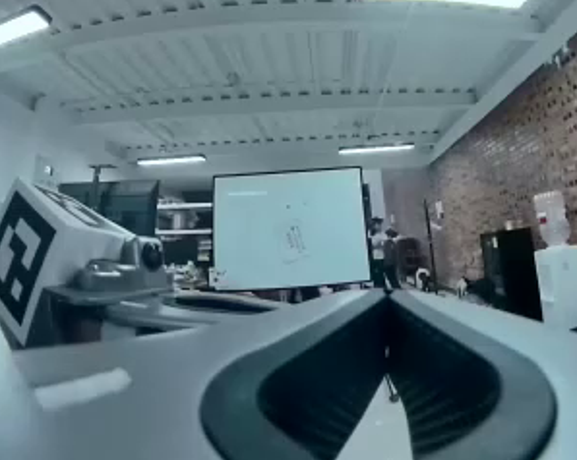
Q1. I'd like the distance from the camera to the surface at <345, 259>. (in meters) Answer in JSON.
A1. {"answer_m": 2.152}

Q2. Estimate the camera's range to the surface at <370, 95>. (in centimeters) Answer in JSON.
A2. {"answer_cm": 313.0}

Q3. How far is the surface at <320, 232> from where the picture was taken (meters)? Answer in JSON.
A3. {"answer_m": 2.195}

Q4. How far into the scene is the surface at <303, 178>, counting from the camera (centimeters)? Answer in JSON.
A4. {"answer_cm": 224.4}

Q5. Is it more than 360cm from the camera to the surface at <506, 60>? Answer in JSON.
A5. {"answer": false}

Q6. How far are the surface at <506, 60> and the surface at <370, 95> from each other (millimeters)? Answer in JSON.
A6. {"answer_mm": 1642}

